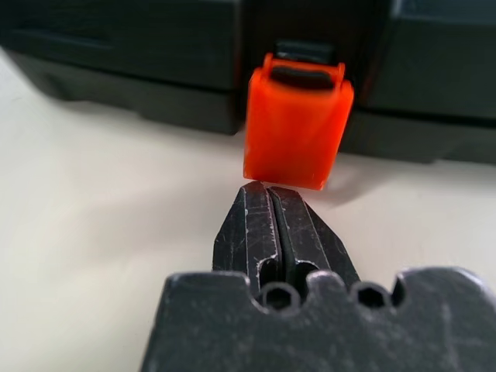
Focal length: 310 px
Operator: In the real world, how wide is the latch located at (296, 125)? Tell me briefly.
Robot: Something like 2.6 centimetres.
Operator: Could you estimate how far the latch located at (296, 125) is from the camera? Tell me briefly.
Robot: 7.9 centimetres.
